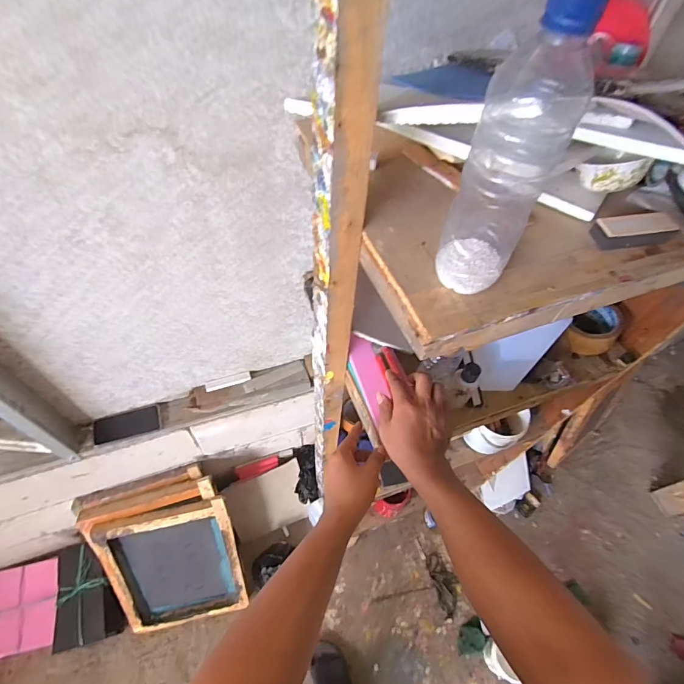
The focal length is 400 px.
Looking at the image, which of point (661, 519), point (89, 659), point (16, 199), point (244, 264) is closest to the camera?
point (16, 199)

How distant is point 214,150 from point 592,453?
5.290 feet

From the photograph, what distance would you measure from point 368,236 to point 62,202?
1.445ft

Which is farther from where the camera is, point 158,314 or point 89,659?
point 89,659

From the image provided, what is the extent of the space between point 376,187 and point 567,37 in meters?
0.270

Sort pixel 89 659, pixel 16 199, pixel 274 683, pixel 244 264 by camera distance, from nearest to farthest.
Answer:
pixel 274 683 → pixel 16 199 → pixel 244 264 → pixel 89 659

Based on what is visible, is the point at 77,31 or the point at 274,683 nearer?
the point at 274,683

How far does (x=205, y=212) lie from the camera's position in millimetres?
656

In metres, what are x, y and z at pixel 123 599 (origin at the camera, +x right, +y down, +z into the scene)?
(-0.648, 0.764, 1.118)

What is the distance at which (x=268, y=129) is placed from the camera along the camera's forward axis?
0.596 m

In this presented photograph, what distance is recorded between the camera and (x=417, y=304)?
0.397 meters

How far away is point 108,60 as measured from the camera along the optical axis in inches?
18.53

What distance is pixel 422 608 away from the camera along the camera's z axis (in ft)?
4.113

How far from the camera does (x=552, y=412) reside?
0.955 meters

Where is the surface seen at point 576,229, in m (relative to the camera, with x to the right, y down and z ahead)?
(0.265, -0.125, 0.466)

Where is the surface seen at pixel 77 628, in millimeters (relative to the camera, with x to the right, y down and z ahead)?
(-765, 829, 1082)

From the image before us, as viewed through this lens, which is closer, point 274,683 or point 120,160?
point 274,683

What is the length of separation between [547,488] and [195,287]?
1452 millimetres

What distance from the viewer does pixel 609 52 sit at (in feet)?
1.843

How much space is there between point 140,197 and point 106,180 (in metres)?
0.046

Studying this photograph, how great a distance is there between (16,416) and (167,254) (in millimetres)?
442

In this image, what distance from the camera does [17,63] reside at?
445 mm

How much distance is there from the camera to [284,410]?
1.114 m
